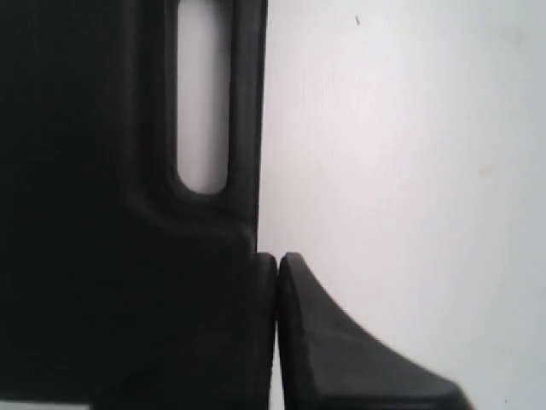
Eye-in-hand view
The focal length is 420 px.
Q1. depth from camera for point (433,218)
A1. 0.233 metres.

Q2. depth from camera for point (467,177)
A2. 0.232 metres.

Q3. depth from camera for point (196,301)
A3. 0.175 metres.

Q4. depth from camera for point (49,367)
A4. 0.178 metres.

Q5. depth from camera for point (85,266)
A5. 0.172 metres.

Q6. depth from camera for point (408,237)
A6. 0.234 metres.

